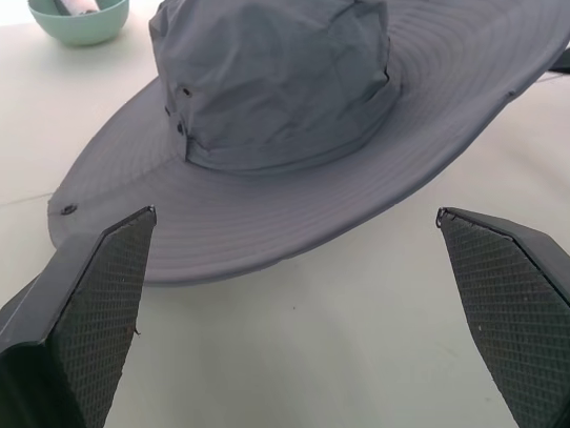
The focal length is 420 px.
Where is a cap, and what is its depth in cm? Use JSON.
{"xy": [270, 62], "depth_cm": 21.8}
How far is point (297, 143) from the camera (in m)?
0.238
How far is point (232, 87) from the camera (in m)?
0.228
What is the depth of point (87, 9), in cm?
53.8
